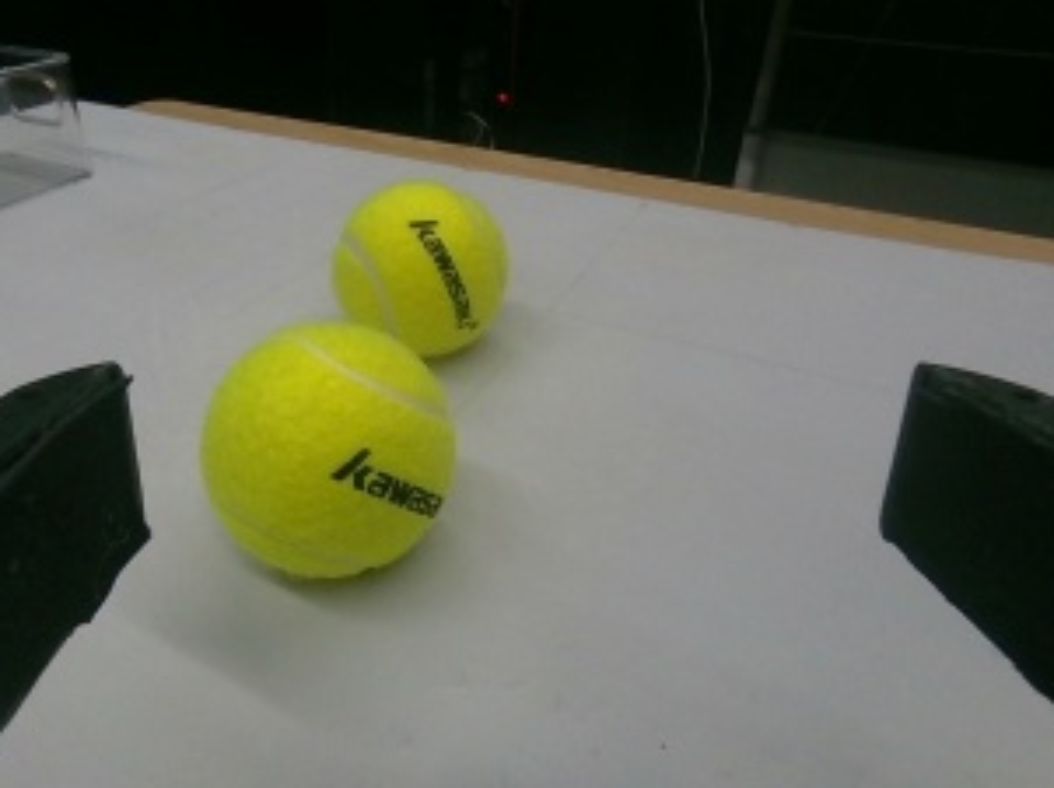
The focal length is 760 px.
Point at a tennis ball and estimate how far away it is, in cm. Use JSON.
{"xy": [327, 432], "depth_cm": 17.2}
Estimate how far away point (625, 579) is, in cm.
21.0
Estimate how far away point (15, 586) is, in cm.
6.7
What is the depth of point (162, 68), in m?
1.22
